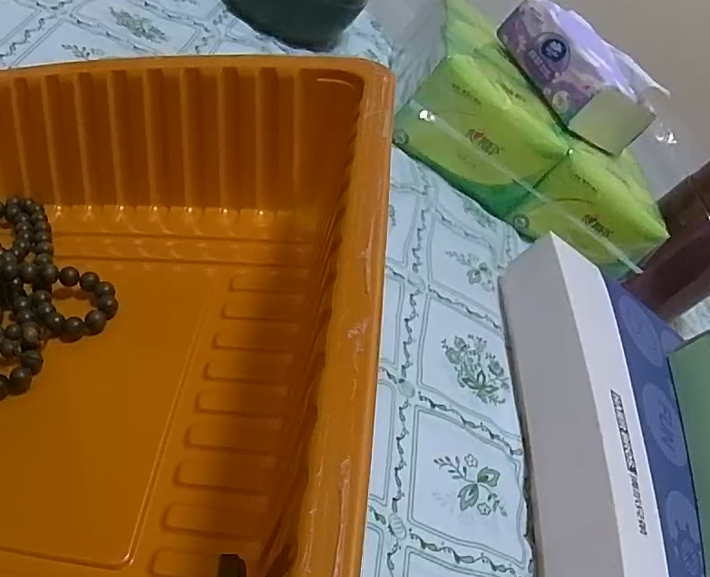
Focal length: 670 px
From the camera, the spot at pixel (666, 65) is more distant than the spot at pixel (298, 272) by 1.087 m.
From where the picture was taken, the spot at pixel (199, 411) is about 0.207 m away.
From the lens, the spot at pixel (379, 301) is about 0.148 m away.
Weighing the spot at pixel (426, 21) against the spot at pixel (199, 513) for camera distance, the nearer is the spot at pixel (199, 513).
